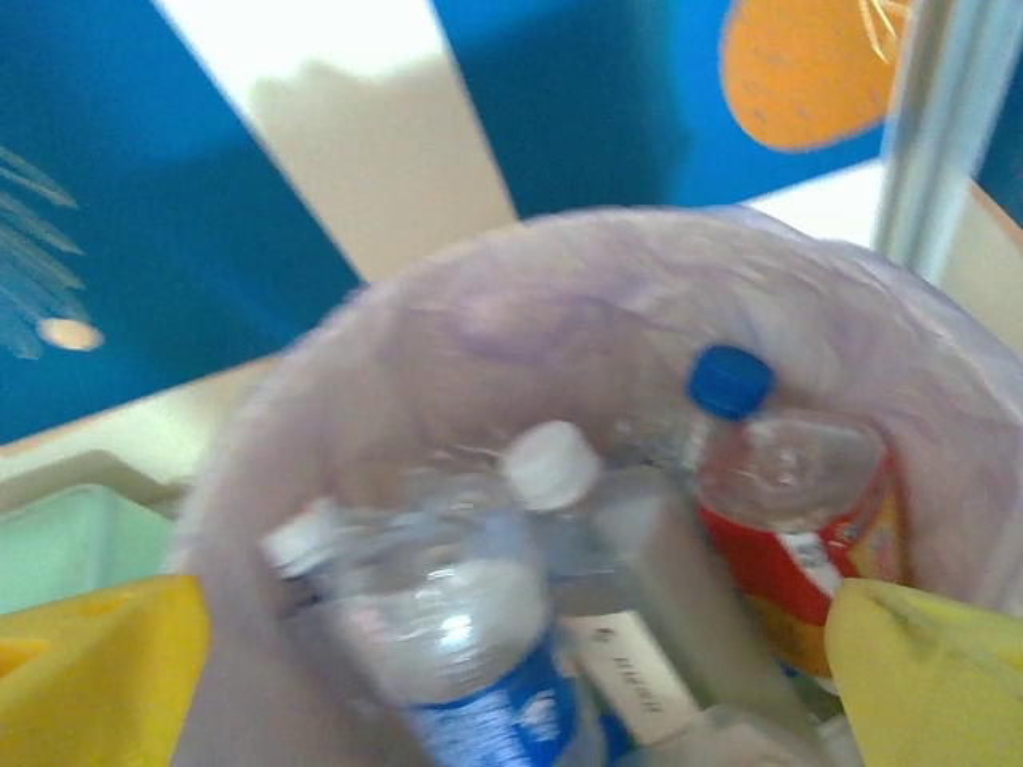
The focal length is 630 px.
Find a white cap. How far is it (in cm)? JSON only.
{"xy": [549, 467], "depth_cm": 21.9}
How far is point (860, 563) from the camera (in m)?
0.20
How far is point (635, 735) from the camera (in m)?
0.23
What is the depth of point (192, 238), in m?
0.42
